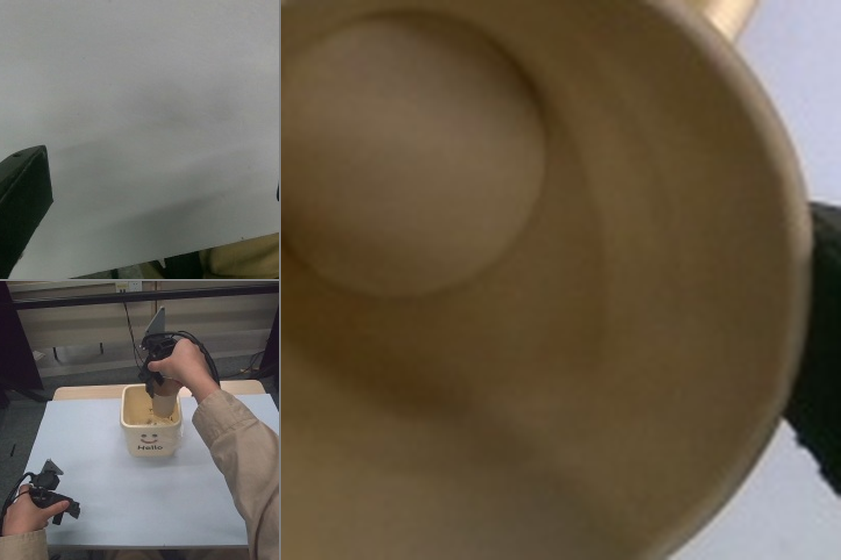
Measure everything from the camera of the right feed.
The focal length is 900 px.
which one closer to camera, the spot at pixel column 522, row 232 or the spot at pixel column 662, row 389?

The spot at pixel column 662, row 389, by the look of it.

Can you tell how far the spot at pixel column 797, row 138 is from the camera?

33.7 centimetres or so.

how far away is the spot at pixel column 410, row 174 from the camera in this shot

Roughly 16.7 centimetres from the viewpoint.

How far is the spot at pixel column 662, row 389 away from the spot at pixel column 731, row 541?

The distance is about 28.8 centimetres.

In terms of distance to the camera, which is greater: the spot at pixel column 398, row 195 or the spot at pixel column 653, row 323?

The spot at pixel column 398, row 195.

does the spot at pixel column 731, row 541 exceed 17 centimetres in distance from the camera
(Y/N)

Y.

